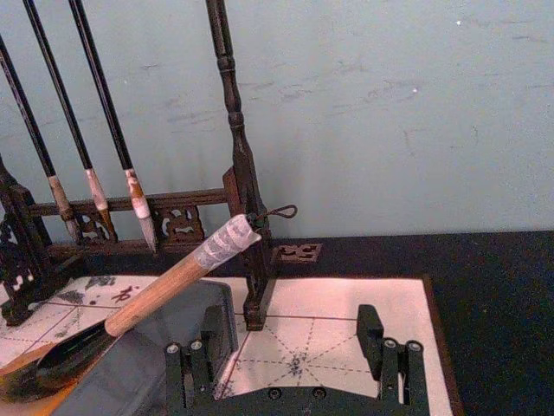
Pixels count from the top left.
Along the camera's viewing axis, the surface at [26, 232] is three hundred forty-six millimetres out.
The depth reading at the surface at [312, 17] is three hundred twenty-one millimetres.
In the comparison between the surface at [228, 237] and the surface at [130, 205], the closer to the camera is the surface at [228, 237].
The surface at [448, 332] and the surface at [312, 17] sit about two hundred ninety-six millimetres from each other.
